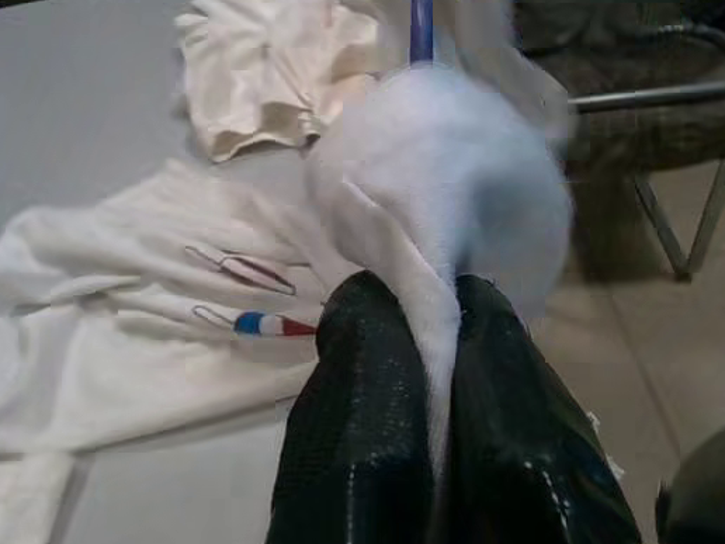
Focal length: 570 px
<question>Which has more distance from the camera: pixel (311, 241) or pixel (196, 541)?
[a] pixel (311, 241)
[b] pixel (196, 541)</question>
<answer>[a]</answer>
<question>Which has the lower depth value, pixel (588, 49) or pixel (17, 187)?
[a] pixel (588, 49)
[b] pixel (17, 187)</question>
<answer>[b]</answer>
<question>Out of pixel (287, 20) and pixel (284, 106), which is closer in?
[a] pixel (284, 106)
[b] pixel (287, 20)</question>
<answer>[a]</answer>
